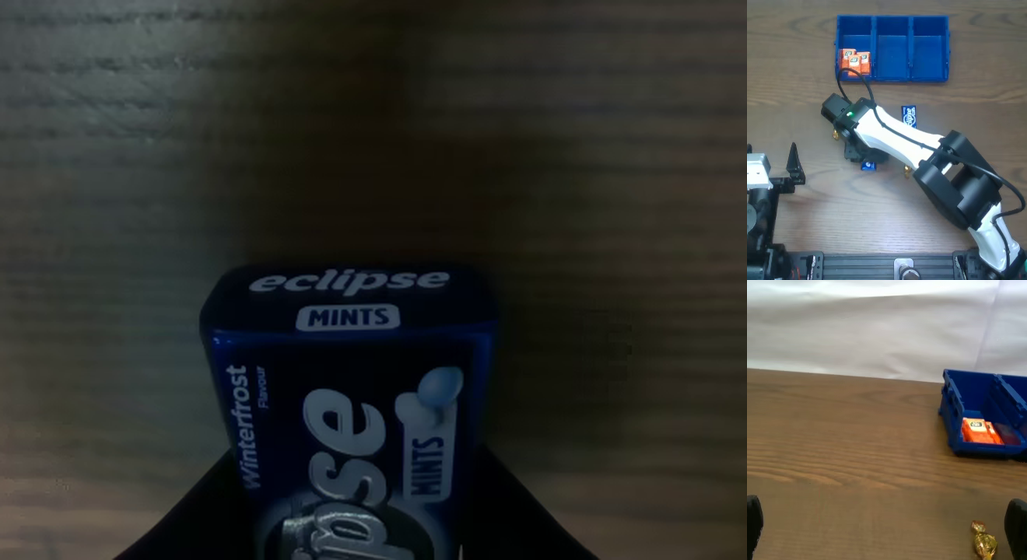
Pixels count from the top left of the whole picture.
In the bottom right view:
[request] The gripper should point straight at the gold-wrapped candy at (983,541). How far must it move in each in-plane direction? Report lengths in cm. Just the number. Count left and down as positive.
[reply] [-9.8, +14.6]
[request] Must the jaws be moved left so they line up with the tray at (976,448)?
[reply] No
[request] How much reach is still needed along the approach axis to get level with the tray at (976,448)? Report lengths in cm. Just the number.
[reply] 24.6
